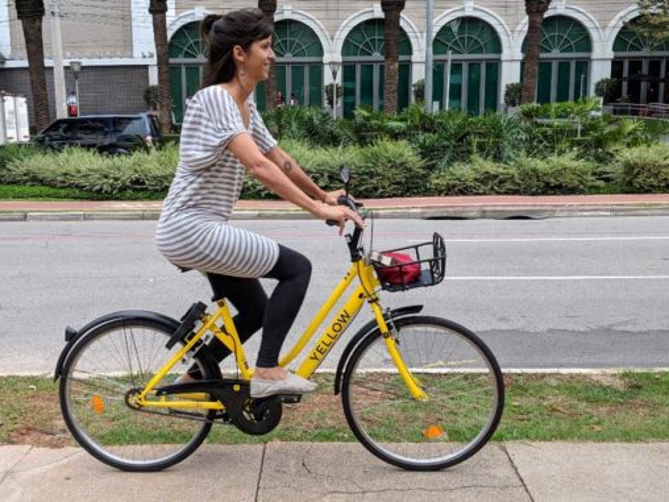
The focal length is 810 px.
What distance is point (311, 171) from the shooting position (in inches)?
670

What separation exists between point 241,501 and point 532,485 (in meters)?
1.28

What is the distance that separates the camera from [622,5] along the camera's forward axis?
47.2m

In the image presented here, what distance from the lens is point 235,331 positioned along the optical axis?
3.70 meters

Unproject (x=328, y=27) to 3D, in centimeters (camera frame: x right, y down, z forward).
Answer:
(-35, -1288, 4673)

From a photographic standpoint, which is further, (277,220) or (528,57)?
(528,57)

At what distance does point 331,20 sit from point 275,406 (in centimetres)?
4520

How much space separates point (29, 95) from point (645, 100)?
36.1 metres

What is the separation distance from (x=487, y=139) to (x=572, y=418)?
14.3m

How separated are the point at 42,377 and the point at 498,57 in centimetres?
4574

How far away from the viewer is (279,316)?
3.55 meters

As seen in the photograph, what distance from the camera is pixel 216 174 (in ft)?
11.5

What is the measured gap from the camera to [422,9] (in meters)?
46.8

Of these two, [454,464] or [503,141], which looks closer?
[454,464]

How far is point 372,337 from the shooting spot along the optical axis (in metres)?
3.68

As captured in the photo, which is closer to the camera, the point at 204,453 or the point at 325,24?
the point at 204,453

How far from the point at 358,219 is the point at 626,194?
15.2m

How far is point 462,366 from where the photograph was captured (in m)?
3.84

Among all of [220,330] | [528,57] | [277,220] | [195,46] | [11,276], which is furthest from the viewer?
[195,46]

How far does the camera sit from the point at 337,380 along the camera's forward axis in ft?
12.4

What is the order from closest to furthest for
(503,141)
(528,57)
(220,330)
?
(220,330) → (503,141) → (528,57)

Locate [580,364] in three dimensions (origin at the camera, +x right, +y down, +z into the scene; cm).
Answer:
(178, 82, 598)

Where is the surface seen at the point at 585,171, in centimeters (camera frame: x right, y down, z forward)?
(526, -166, 1733)
